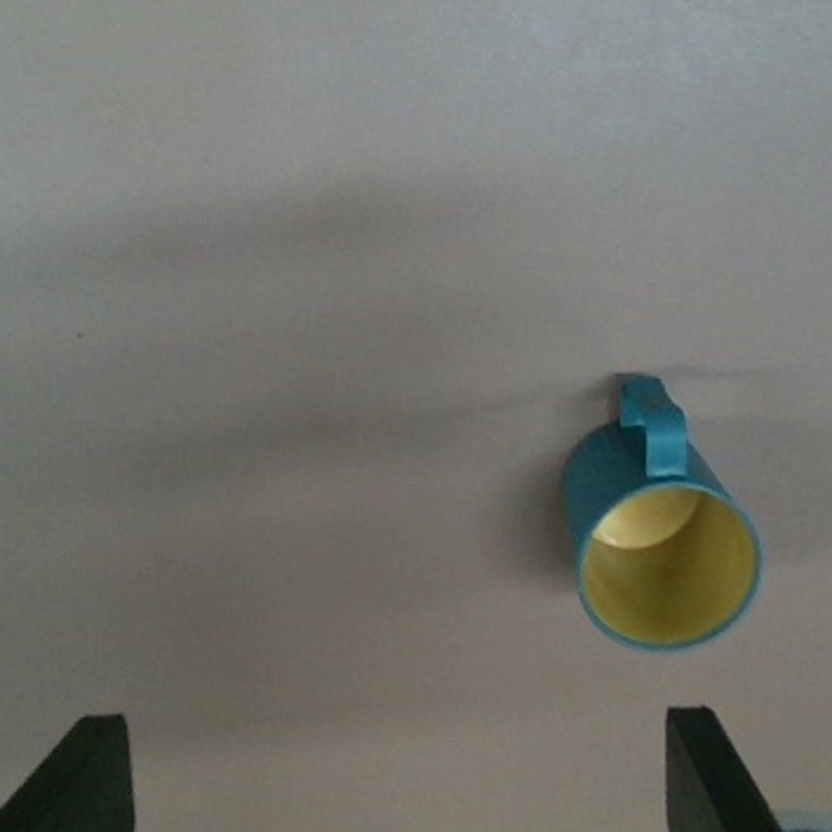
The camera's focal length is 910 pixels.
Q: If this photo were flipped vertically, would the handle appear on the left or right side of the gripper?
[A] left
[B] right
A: B
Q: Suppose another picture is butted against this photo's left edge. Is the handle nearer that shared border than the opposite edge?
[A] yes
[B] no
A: B
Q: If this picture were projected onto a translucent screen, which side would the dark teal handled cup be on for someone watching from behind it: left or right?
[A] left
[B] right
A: A
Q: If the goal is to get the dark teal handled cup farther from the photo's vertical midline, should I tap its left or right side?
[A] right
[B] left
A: B
